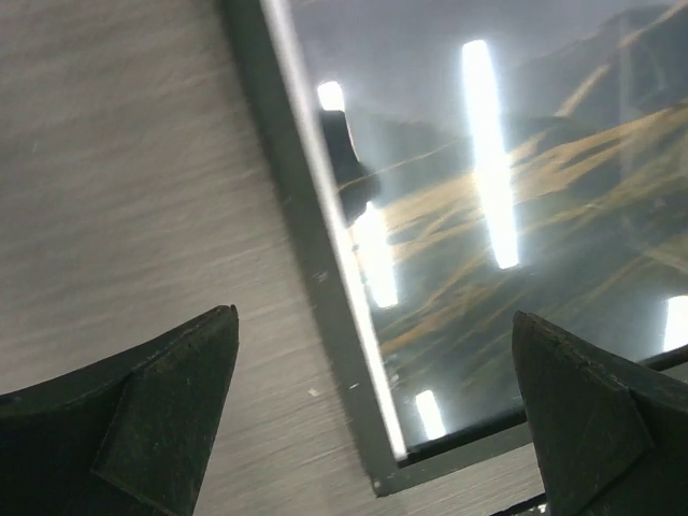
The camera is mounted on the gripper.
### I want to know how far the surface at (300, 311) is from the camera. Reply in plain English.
Roughly 269 millimeters from the viewpoint.

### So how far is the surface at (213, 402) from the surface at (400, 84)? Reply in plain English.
Roughly 176 millimeters.

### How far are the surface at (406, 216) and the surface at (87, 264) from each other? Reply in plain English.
About 166 millimeters apart.

